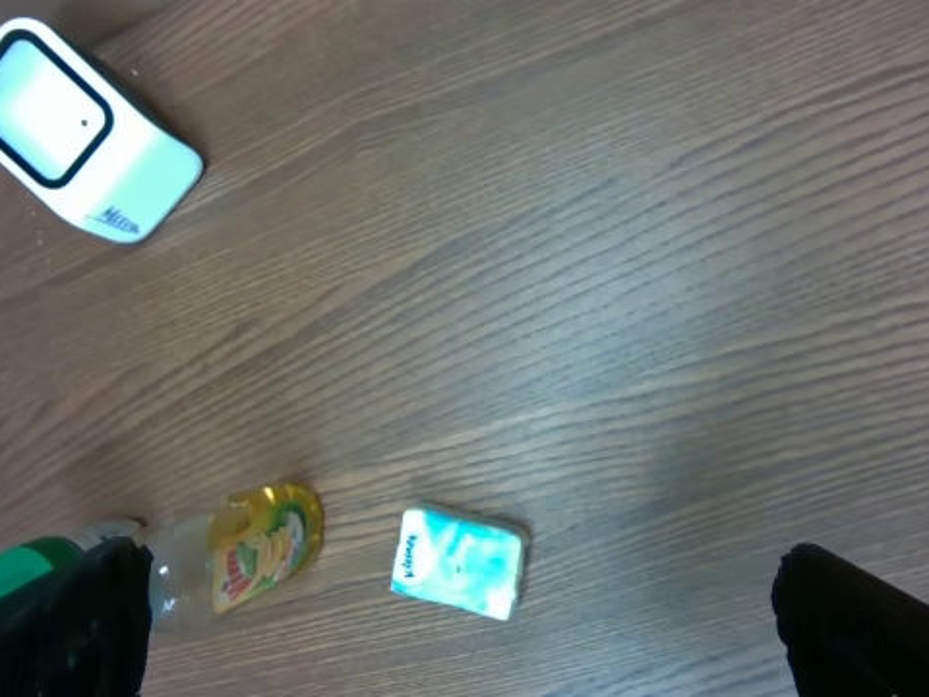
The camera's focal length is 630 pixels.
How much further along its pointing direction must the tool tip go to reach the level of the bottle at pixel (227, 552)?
17.7 centimeters

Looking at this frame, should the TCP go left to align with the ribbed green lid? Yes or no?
yes

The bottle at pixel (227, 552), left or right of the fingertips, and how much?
13.1 centimeters to the left

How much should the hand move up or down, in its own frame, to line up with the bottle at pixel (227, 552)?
16.1 centimeters down

